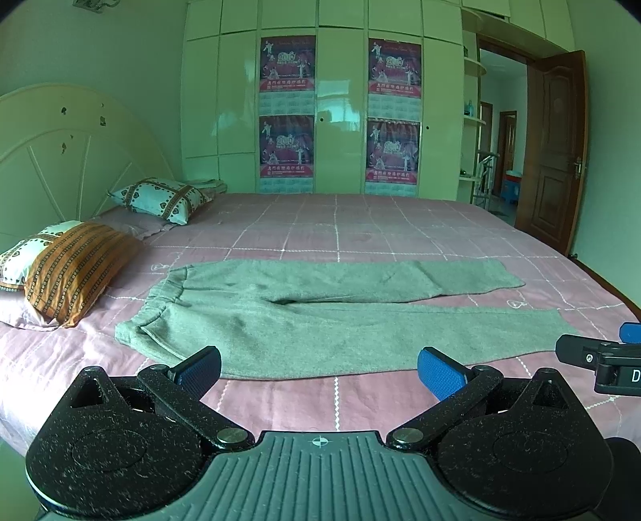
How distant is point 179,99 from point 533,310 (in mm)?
2302

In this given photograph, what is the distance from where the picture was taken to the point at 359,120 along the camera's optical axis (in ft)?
5.94

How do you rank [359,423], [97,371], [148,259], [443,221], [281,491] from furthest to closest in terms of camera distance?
[443,221] → [148,259] → [359,423] → [97,371] → [281,491]

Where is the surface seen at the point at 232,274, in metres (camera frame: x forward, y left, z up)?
(0.664, 0.202, 0.012)

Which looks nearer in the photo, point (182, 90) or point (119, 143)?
point (119, 143)

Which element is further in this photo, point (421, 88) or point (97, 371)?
point (421, 88)

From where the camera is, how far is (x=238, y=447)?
6.0cm

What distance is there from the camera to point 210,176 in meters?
1.98

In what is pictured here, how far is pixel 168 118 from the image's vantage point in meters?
1.60

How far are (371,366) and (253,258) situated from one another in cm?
46.1

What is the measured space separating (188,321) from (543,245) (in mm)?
1153

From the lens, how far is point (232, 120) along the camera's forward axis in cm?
180.5

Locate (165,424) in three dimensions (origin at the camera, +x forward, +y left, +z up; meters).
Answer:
(0.061, 0.038, -0.036)

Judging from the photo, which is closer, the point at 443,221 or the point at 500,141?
the point at 443,221

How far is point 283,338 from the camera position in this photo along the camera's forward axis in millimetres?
468

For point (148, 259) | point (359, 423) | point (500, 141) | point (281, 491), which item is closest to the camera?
point (281, 491)

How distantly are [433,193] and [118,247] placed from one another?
6.527 ft

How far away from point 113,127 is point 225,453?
5.226 ft

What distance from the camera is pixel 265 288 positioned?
58.9 centimetres

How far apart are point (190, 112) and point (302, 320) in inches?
78.38

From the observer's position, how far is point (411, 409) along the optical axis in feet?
1.08

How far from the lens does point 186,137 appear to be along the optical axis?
1.84 m

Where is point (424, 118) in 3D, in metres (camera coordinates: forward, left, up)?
(1.784, -0.719, 1.119)
